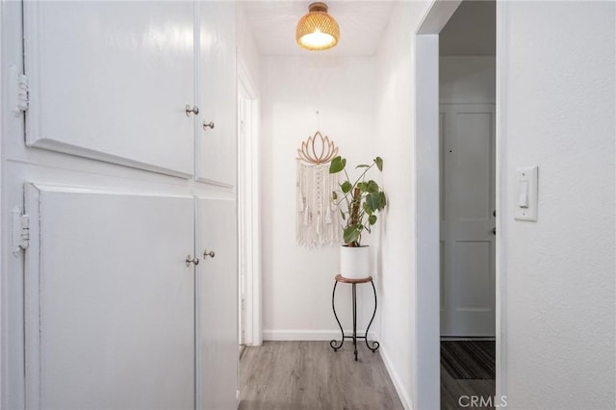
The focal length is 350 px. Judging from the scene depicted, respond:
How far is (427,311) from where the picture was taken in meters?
1.82

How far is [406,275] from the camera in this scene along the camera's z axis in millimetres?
2047

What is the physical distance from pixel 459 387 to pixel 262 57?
2.98 metres

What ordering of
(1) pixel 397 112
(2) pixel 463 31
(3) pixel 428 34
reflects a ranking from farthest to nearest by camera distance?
1. (2) pixel 463 31
2. (1) pixel 397 112
3. (3) pixel 428 34

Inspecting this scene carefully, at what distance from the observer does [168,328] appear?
3.07 ft

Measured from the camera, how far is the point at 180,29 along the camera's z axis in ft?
3.34

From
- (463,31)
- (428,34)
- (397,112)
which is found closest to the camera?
(428,34)

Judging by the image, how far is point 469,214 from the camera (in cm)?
319

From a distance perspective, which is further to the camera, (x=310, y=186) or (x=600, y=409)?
(x=310, y=186)

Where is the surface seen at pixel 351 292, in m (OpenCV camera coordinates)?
(0.39, 0.78, 3.14)

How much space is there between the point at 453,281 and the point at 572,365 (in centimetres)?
264

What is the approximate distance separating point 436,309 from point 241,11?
2.16m

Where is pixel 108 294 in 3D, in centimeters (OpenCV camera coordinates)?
(-37, 17, 66)

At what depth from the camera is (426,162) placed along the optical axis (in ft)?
5.99

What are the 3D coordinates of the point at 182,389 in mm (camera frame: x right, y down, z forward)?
(-370, 543, 1030)

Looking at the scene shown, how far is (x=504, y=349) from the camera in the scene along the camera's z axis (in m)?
0.95

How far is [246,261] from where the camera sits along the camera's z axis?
294cm

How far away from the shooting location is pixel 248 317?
116 inches

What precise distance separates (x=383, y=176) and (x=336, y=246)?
2.55 ft

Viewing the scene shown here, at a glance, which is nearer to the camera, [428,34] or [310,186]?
[428,34]

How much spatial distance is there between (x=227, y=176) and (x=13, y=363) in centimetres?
119

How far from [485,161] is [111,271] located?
127 inches

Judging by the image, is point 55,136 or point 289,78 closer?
point 55,136
